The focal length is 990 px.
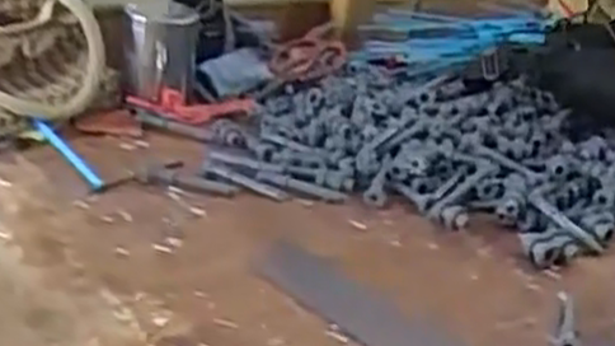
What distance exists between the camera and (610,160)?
115.0cm

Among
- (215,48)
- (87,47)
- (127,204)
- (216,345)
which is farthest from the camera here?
(215,48)

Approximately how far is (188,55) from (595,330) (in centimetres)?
68.2

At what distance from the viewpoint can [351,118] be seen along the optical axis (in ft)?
3.896

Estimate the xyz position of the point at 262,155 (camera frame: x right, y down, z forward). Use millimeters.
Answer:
(-50, -19, 1154)

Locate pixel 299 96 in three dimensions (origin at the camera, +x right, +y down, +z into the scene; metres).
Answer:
(-0.009, -0.097, 1.276)

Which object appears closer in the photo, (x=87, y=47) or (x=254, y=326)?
(x=254, y=326)

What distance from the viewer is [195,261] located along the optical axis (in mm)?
931

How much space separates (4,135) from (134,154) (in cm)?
13.8

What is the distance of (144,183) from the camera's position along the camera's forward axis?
3.546ft

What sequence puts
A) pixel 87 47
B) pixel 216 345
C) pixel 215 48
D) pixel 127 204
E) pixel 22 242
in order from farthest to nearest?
pixel 215 48 → pixel 87 47 → pixel 127 204 → pixel 22 242 → pixel 216 345

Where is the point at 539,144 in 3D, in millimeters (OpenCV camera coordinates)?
(275, -35, 1161)

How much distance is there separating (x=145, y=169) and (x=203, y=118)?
16.8 cm

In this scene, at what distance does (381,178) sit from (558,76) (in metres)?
0.285

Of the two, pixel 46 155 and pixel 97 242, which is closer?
pixel 97 242

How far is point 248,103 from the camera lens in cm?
128.4

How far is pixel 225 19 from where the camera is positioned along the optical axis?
4.695 ft

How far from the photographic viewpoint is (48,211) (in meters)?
0.990

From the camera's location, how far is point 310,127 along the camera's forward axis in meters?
1.207

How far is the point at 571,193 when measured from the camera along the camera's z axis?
43.68 inches

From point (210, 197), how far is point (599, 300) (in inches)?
16.33

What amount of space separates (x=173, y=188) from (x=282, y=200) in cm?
11.6

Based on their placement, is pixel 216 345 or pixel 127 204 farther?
pixel 127 204
